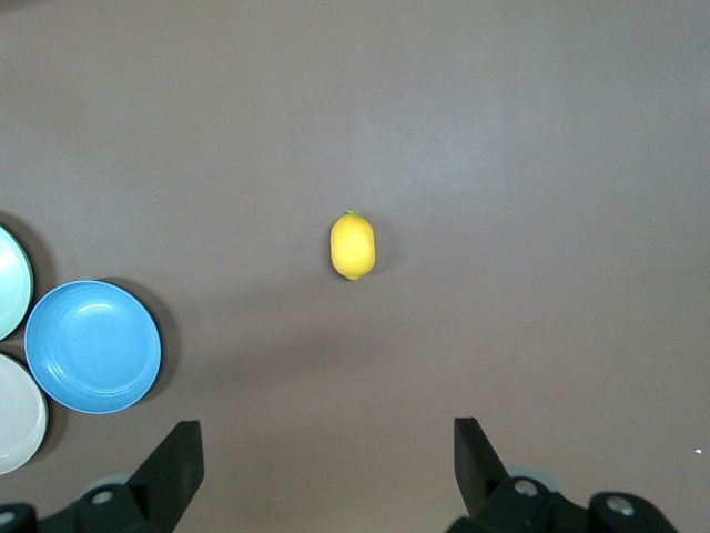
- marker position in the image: marker not visible
- dist the surface at column 143, row 168 to the lemon @ column 353, row 245: 32.0 centimeters
